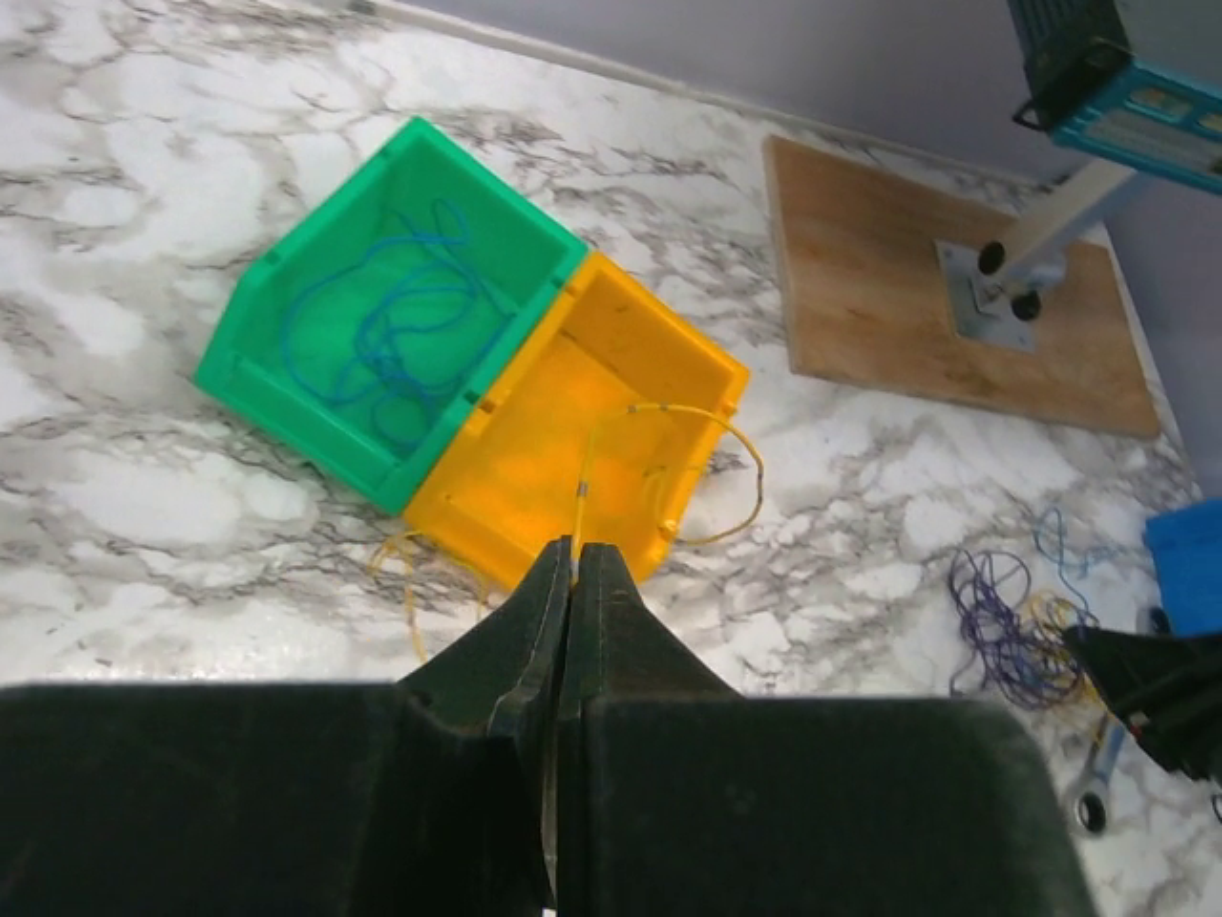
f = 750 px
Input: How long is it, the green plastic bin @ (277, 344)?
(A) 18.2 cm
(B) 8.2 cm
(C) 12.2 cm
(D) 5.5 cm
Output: (A)
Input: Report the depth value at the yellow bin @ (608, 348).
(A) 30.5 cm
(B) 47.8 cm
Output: (B)
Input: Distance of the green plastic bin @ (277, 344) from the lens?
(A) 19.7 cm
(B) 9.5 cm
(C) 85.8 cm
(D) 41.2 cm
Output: (D)
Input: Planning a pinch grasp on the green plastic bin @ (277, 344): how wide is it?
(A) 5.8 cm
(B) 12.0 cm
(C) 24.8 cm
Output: (B)
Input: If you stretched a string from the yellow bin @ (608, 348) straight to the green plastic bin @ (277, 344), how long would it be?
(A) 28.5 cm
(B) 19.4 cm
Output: (B)
